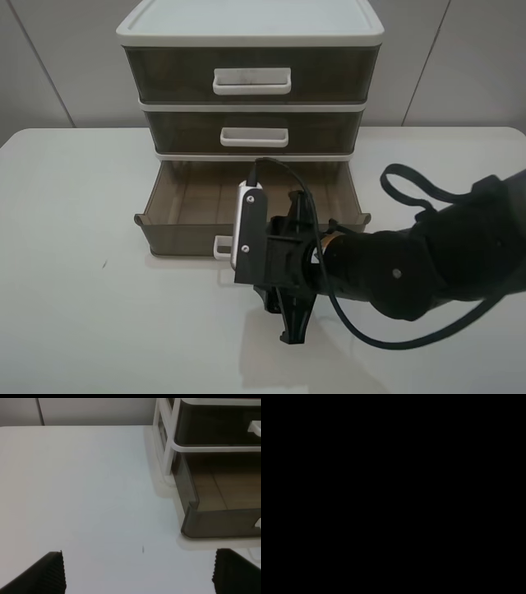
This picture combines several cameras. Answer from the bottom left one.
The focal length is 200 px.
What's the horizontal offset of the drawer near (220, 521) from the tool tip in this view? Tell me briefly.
Just about 14.9 centimetres right.
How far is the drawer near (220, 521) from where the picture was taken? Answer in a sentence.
The depth is 34.1 centimetres.
